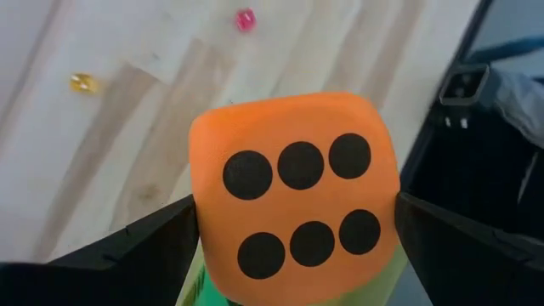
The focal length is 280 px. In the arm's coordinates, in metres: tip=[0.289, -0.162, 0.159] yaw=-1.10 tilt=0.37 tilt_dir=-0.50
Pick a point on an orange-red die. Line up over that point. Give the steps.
Orange-red die: pixel (292, 200)
Going straight down, the gripper lands at: (299, 203)
Gap right in the image ≈ -0.008 m
Gap up in the image ≈ 0.005 m
Image right, in the arm's axes = (cos(yaw), sin(yaw)) = (cos(-1.10), sin(-1.10)) = (0.454, -0.891)
Image up, in the arm's axes = (-sin(yaw), cos(yaw)) = (0.891, 0.454)
Move = gap right × image right + gap up × image up = -0.008 × (0.454, -0.891) + 0.005 × (0.891, 0.454) = (0.001, 0.009) m
Target = tip + move = (0.289, -0.162) + (0.001, 0.009) = (0.290, -0.153) m
Length of the move = √(0.001² + 0.009²) = 0.009 m
Already lined up (within 0.02 m)? 0.009 < 0.02, so yes
